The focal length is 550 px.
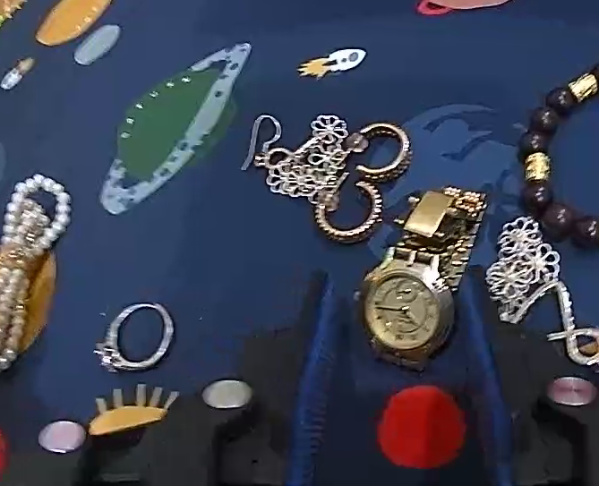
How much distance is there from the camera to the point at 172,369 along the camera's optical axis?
0.477 ft

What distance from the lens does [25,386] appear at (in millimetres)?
160

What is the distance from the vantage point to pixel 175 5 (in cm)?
22.2

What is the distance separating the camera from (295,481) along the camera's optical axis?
7.3 centimetres

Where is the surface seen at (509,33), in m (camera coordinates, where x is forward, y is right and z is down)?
(0.152, 0.063, -0.063)

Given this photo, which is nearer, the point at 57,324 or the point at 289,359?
the point at 289,359

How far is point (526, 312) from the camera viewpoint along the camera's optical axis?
117mm

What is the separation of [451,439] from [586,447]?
51 millimetres

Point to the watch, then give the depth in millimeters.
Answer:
(406, 312), 119 millimeters

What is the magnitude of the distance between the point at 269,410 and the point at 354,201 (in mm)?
76

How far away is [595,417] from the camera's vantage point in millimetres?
68

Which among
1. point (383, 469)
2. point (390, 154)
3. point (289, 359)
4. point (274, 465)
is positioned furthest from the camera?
point (390, 154)

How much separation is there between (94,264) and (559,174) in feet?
0.46

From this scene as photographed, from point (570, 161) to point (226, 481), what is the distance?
0.364ft

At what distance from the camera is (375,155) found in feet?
0.50

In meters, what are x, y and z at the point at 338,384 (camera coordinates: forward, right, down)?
(0.128, 0.008, 0.033)

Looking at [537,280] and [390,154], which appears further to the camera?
[390,154]

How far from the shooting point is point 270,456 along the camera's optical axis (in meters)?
0.08
